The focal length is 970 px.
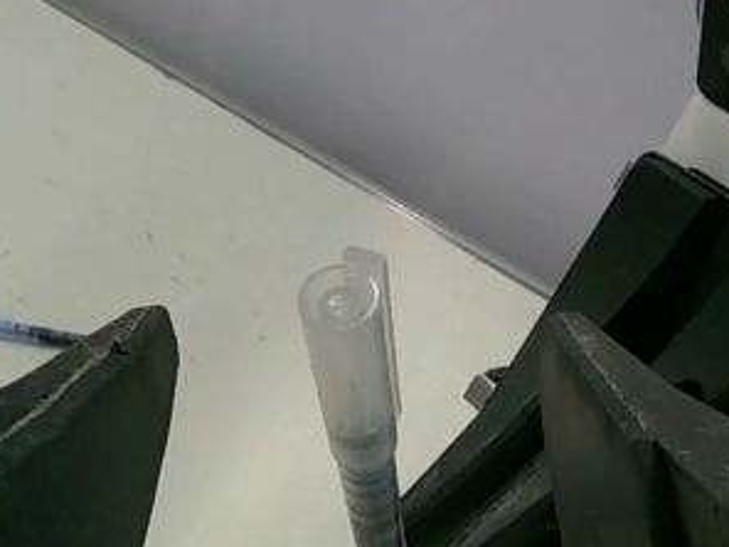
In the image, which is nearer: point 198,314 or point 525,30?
point 198,314

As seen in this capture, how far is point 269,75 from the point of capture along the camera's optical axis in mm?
839

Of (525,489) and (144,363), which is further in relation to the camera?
(525,489)

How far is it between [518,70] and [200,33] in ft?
0.939

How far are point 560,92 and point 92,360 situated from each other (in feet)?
2.190

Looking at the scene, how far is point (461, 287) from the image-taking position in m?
0.760

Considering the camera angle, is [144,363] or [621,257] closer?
[144,363]

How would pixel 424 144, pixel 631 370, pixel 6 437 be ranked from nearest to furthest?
pixel 6 437
pixel 631 370
pixel 424 144

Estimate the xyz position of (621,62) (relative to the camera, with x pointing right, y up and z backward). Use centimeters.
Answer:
(19.2, 15.7, -70.9)

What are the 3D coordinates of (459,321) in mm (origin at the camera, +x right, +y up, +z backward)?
(72, -36, -732)

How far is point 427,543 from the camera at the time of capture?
22.2cm

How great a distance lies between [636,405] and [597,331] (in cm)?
3.0

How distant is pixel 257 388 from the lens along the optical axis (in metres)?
0.626

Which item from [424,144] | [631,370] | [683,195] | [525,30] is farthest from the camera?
[424,144]

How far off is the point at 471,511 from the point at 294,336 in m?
0.447

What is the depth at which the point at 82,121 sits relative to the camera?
0.733 meters

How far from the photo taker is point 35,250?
2.088 feet

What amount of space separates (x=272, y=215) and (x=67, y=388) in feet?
2.074

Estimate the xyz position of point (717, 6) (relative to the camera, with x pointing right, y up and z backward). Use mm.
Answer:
(84, 63, -224)

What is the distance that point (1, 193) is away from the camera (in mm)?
659

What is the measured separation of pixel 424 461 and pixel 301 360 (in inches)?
4.13

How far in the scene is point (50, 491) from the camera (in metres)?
0.102

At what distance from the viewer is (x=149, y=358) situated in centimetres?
13.8
